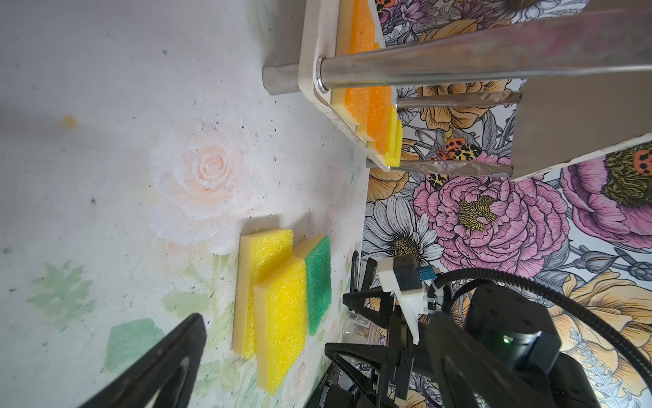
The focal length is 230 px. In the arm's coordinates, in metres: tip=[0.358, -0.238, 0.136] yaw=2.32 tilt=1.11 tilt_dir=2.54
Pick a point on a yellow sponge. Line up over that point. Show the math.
Yellow sponge: pixel (279, 292)
Where the gripper would land: (144, 253)
Gap right in the picture ≈ 0.085 m
Gap up in the picture ≈ -0.071 m
Picture right, in the arm's axes = (cos(yaw), sin(yaw)) = (cos(2.32), sin(2.32)) = (-0.681, 0.732)
Picture up, in the arm's axes = (-sin(yaw), cos(yaw)) = (-0.732, -0.681)
Move = gap right * picture right + gap up * picture up = 0.085 * (-0.681, 0.732) + (-0.071) * (-0.732, -0.681) = (-0.006, 0.111) m
Target = tip + move = (0.358, -0.238) + (-0.006, 0.111) = (0.352, -0.127) m
Length of the move = sqrt((-0.006)^2 + 0.111^2) = 0.111 m
Lined up before the move (within 0.02 m)? 0.111 >= 0.02, so no
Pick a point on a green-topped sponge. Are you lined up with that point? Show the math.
Green-topped sponge: pixel (313, 250)
Where the gripper would land: (144, 253)
Gap right in the picture ≈ 0.168 m
Gap up in the picture ≈ -0.069 m
Picture right, in the arm's axes = (cos(yaw), sin(yaw)) = (cos(2.32), sin(2.32)) = (-0.681, 0.732)
Picture up, in the arm's axes = (-sin(yaw), cos(yaw)) = (-0.732, -0.681)
Move = gap right * picture right + gap up * picture up = 0.168 * (-0.681, 0.732) + (-0.069) * (-0.732, -0.681) = (-0.064, 0.170) m
Target = tip + move = (0.358, -0.238) + (-0.064, 0.170) = (0.294, -0.068) m
Length of the move = sqrt((-0.064)^2 + 0.170^2) = 0.182 m
Lined up (within 0.02 m)? 0.182 >= 0.02, so no
